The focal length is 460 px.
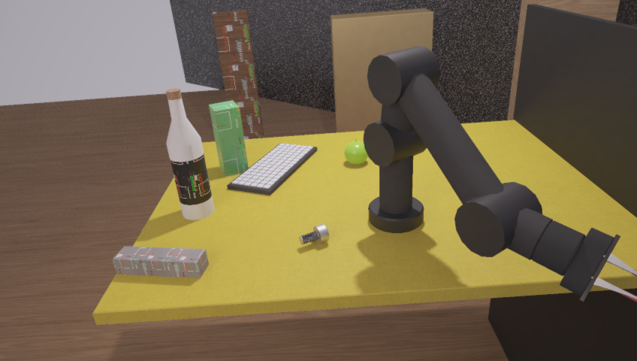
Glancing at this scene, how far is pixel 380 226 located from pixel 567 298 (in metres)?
0.669

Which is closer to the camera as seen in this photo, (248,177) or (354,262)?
(354,262)

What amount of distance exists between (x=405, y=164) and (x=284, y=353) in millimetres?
1208

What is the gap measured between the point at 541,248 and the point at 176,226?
0.762 metres

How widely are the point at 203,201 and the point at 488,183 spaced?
0.641m

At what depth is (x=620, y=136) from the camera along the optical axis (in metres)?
0.997

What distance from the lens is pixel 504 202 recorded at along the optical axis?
27.40 inches

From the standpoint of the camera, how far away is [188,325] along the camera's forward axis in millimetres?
2020

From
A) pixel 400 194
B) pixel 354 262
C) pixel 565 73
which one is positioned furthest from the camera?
pixel 565 73

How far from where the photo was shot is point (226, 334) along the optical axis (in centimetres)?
195.6

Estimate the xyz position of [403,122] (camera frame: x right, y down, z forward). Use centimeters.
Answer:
(16.4, -11.2, 87.9)

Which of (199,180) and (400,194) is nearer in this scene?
(400,194)

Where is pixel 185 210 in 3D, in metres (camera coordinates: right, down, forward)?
(-0.311, 0.071, 1.076)

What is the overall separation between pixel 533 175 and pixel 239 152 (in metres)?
0.776

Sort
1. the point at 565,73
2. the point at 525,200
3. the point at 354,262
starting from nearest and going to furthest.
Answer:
the point at 525,200
the point at 354,262
the point at 565,73

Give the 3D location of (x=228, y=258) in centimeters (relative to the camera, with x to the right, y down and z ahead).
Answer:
(-18.3, 15.8, 93.2)

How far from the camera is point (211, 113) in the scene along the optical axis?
1248 millimetres

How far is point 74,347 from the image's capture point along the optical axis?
1949 millimetres

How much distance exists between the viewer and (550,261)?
66.3 centimetres

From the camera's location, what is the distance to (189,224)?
41.87 inches

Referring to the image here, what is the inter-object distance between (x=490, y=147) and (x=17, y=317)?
7.207 ft

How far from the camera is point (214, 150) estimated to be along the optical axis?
1.466 m
